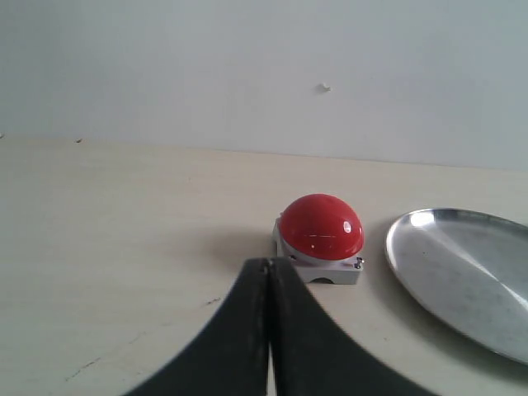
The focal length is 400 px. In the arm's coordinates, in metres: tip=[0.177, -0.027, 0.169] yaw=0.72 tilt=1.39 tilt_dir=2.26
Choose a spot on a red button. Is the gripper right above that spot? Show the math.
Red button: pixel (321, 235)
Where the gripper would land: below the image
Offset right in the image ~ 0.078 m
Offset up in the image ~ 0.221 m
Image right, in the arm's axes = (cos(yaw), sin(yaw)) = (cos(0.72), sin(0.72)) = (0.752, 0.659)
Image up, in the arm's axes = (-sin(yaw), cos(yaw)) = (-0.659, 0.752)
Move = offset right * image right + offset up * image up = 0.078 * (0.752, 0.659) + 0.221 * (-0.659, 0.752) = (-0.087, 0.218) m
Target = tip + move = (0.177, -0.027) + (-0.087, 0.218) = (0.090, 0.191) m
Distance to move = sqrt((-0.087)**2 + 0.218**2) = 0.235 m
Lined up (within 0.02 m)? 0.235 >= 0.02, so no
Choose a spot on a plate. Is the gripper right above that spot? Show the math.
Plate: pixel (462, 276)
Where the gripper would land: below the image
Offset right in the image ~ 0.244 m
Offset up in the image ~ 0.239 m
Image right, in the arm's axes = (cos(yaw), sin(yaw)) = (cos(0.72), sin(0.72)) = (0.752, 0.659)
Image up, in the arm's axes = (-sin(yaw), cos(yaw)) = (-0.659, 0.752)
Move = offset right * image right + offset up * image up = 0.244 * (0.752, 0.659) + 0.239 * (-0.659, 0.752) = (0.026, 0.341) m
Target = tip + move = (0.177, -0.027) + (0.026, 0.341) = (0.203, 0.314) m
Distance to move = sqrt(0.026**2 + 0.341**2) = 0.342 m
Lined up (within 0.02 m)? 0.342 >= 0.02, so no
